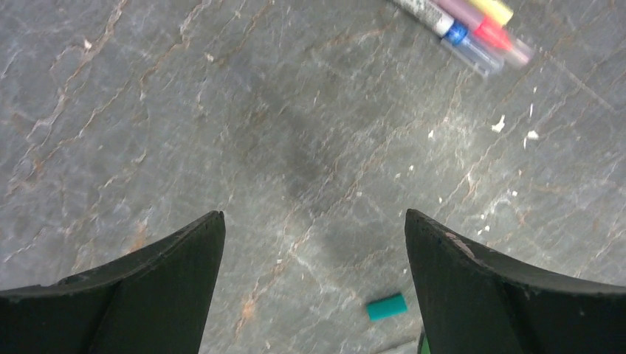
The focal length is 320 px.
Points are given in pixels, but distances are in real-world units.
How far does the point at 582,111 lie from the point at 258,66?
21.9cm

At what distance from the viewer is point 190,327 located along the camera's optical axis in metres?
0.109

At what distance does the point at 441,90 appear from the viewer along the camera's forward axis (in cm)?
21.0

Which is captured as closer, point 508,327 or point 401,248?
point 508,327

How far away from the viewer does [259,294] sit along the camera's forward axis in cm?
25.1

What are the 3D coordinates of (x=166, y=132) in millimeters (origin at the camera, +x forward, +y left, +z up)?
(219, 104, 31)

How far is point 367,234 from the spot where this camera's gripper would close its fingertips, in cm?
9.9

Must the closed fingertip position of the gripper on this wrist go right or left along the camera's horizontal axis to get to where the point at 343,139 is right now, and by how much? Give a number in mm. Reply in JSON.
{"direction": "right", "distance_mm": 19}

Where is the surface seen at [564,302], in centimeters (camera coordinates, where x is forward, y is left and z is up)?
(5.3, -4.2, -2.1)

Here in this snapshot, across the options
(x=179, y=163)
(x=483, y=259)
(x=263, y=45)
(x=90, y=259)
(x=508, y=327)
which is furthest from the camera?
(x=90, y=259)

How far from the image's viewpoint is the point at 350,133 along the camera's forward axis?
218mm

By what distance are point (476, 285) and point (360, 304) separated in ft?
0.608

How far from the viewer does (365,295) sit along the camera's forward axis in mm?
250

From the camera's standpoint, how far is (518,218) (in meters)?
0.233

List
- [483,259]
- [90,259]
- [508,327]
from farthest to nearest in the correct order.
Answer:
[90,259]
[483,259]
[508,327]

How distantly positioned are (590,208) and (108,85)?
0.350 metres

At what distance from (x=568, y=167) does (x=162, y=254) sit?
0.849 ft

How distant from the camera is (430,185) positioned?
227mm

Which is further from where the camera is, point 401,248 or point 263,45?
point 401,248

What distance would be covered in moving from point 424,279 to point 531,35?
0.179 metres

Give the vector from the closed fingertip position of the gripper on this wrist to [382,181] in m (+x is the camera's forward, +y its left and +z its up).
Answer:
(0.077, -0.048, 0.016)

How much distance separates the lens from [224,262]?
24.4 centimetres

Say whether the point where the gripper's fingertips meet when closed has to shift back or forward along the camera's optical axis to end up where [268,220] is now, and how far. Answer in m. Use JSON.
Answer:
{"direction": "forward", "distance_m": 0.086}

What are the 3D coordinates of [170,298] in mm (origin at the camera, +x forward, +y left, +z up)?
(93, 44, -35)

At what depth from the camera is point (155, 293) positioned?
8.5 cm

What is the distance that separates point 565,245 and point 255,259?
234mm

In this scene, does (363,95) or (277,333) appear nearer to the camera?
(363,95)
